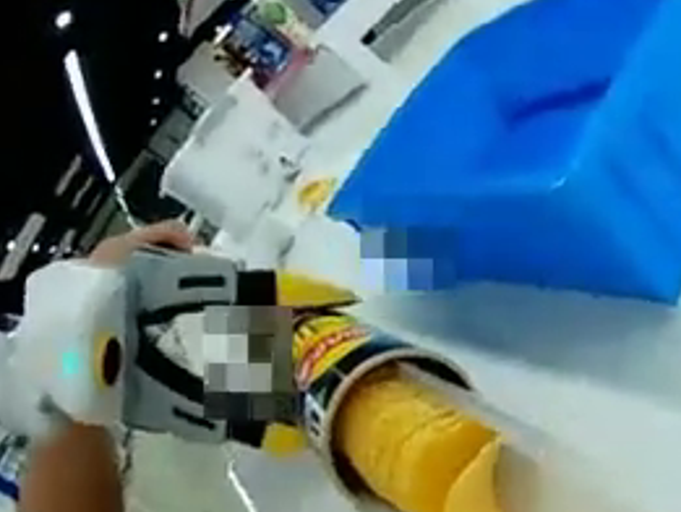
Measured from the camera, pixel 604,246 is 16.1 cm away.
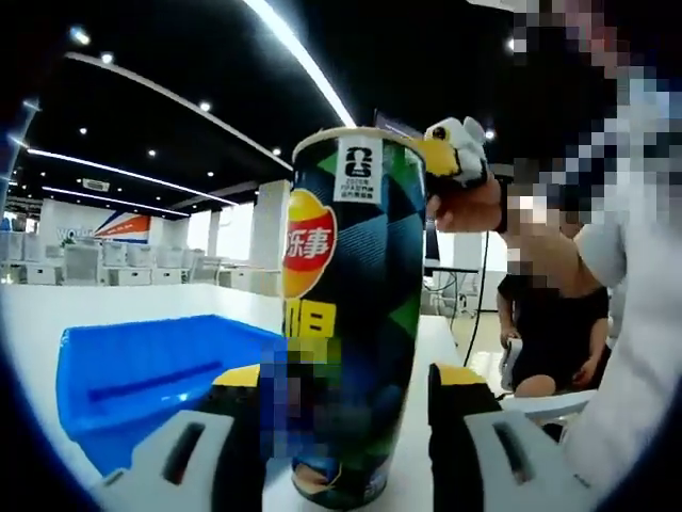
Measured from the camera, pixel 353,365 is 7.3 cm away.
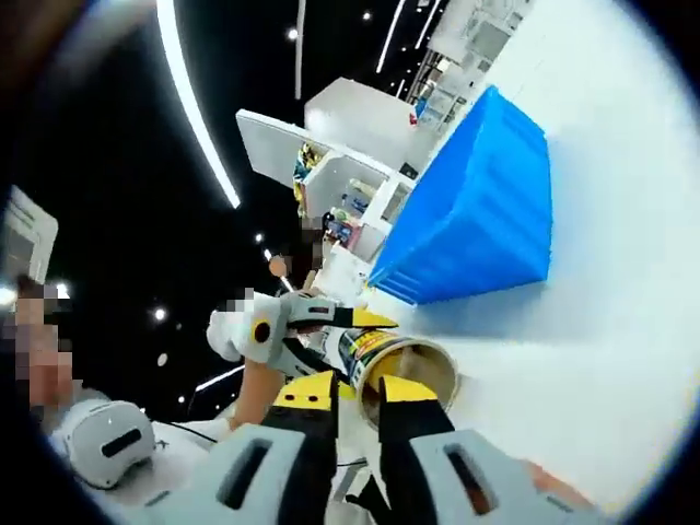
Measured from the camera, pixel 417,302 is 29.0 cm away.
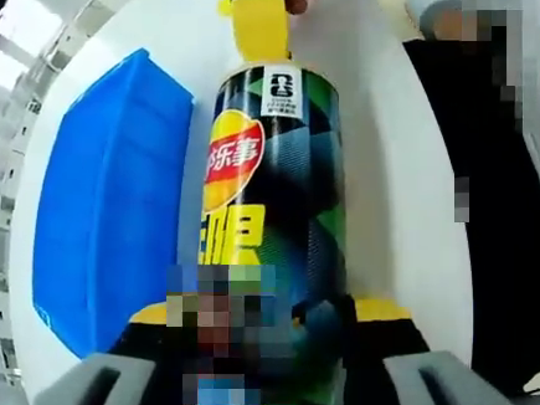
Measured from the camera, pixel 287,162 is 9.6 cm away.
